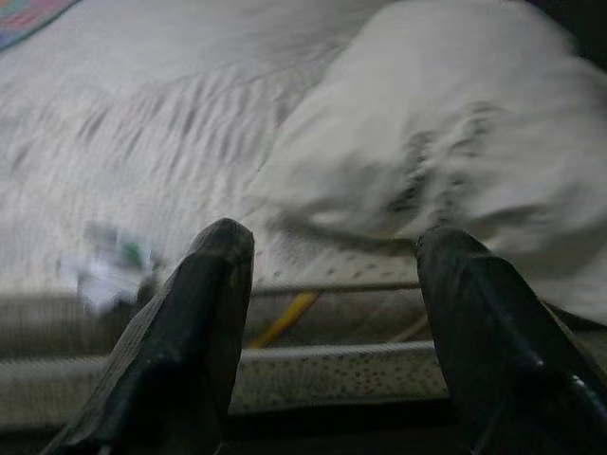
Give me the depth of pixel column 346, row 135. Report lengths in m.

approximately 0.390 m

need distance pixel column 344, row 207 to the yellow strip at pixel column 280, row 323
Report lengths in m.

approximately 0.137 m

Can you tell how far the wrapper at pixel column 109, row 266 is from the camera? Report lengths in m.

approximately 0.382 m

what is distance of the pillow at pixel column 455, row 142 to the camera
Report lengths in m.

approximately 0.360 m

From where this photo was taken, how far away is the yellow strip at pixel column 280, row 323? Report lengths in m.

approximately 0.400 m

